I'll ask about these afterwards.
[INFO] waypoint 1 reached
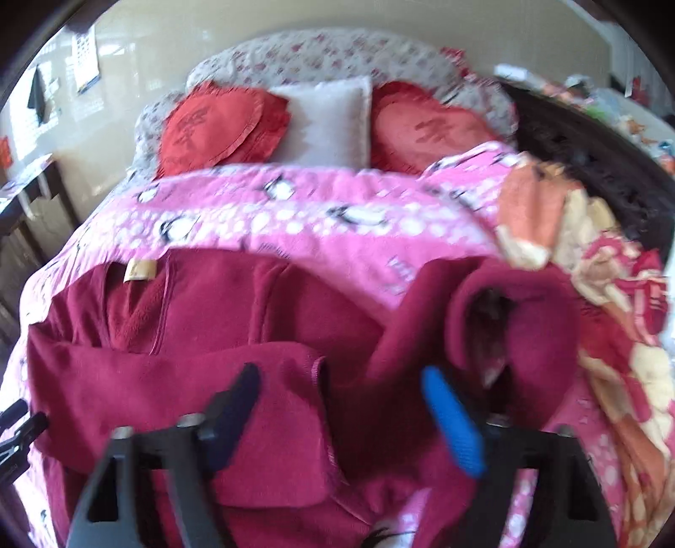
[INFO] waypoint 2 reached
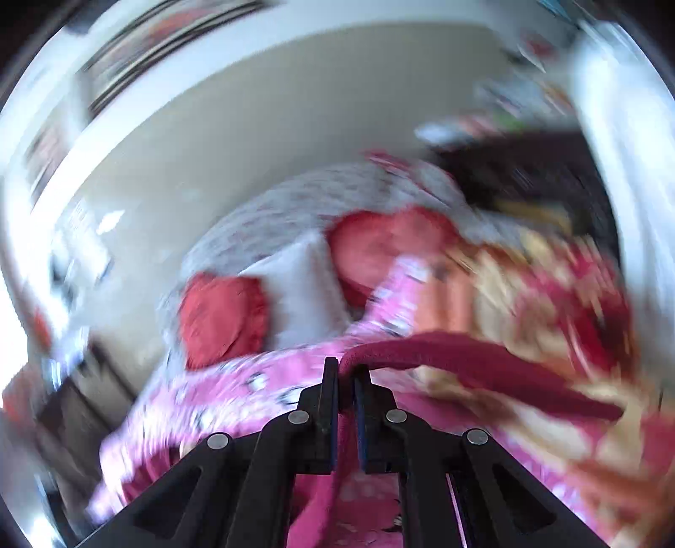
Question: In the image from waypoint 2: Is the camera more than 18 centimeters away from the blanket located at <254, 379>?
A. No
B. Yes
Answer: B

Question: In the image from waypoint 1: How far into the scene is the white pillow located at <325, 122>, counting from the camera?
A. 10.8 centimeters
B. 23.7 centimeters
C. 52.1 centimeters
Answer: C

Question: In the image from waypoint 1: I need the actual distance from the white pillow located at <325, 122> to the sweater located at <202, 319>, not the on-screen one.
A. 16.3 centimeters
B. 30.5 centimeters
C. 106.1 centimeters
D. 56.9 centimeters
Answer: D

